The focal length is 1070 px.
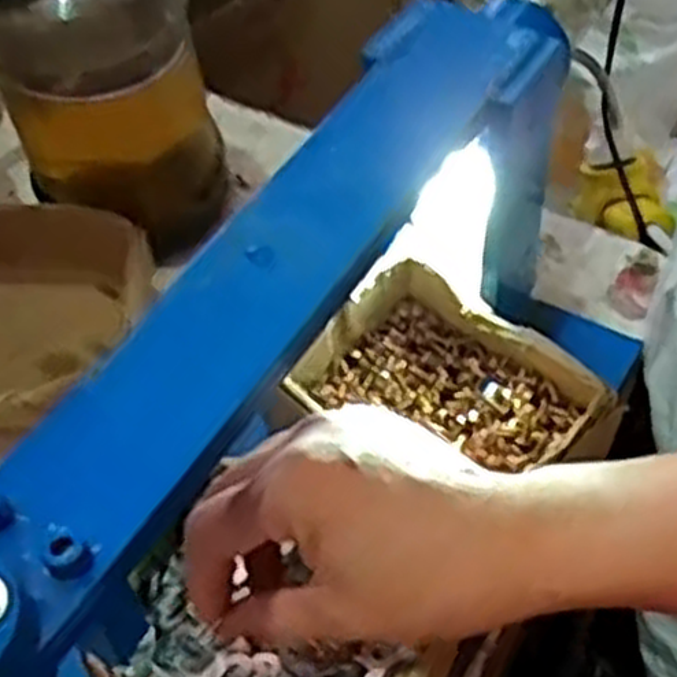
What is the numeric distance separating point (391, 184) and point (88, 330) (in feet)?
0.739

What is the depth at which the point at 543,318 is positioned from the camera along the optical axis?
0.574 meters

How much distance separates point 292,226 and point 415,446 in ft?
0.303

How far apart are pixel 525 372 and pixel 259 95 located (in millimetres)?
578

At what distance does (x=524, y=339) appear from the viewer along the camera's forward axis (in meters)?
0.489

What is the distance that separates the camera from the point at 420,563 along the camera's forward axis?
35.6 cm

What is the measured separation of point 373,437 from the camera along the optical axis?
392 millimetres

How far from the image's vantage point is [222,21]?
955 mm

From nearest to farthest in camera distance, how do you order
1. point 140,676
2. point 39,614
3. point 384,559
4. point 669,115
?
point 39,614, point 384,559, point 140,676, point 669,115

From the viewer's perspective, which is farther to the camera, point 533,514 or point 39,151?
point 39,151

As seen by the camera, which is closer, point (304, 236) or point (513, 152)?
point (304, 236)

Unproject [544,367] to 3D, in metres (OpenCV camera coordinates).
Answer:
(0.095, 0.014, 0.487)

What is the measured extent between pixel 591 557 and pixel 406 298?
0.698ft

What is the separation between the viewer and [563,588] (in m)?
0.353

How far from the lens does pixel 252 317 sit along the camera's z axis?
1.202 ft

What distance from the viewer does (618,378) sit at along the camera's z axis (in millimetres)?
550

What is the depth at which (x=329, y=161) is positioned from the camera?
1.339 feet

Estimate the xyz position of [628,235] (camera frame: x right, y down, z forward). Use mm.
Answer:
(173, -62, 627)

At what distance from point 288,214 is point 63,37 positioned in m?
0.199

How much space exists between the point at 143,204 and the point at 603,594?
35.3 centimetres

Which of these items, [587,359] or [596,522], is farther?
[587,359]

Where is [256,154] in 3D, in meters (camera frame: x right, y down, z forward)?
(-0.049, -0.113, 0.676)

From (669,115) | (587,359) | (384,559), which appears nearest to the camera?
(384,559)
